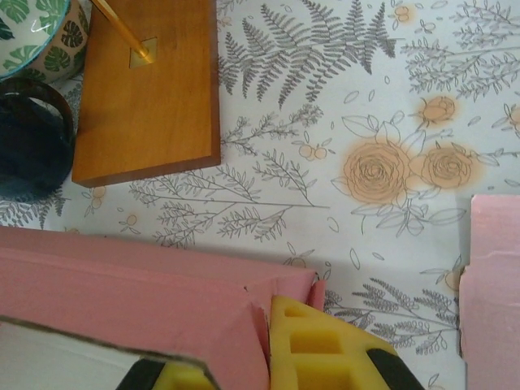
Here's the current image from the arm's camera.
Query: Break down the path from the hand to the leaf-patterned bowl seen at (32, 33) into its three gripper-frame parts. [centimeters] A rough figure will do.
Result: 23 cm to the left / 8 cm up / 28 cm forward
